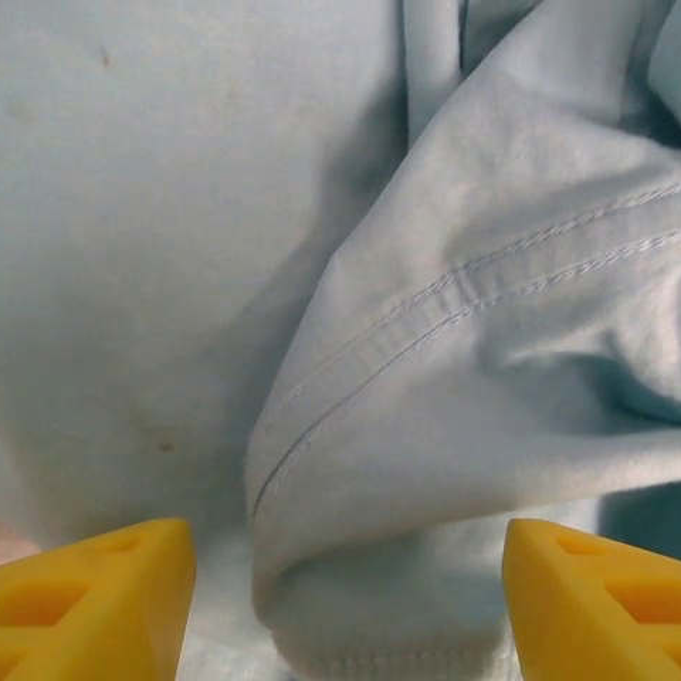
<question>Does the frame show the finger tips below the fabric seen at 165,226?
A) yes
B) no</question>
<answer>A</answer>
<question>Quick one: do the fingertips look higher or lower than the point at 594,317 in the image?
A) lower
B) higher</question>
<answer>A</answer>
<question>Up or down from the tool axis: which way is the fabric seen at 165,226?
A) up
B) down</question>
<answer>A</answer>
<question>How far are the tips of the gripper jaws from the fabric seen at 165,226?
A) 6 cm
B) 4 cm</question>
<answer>A</answer>
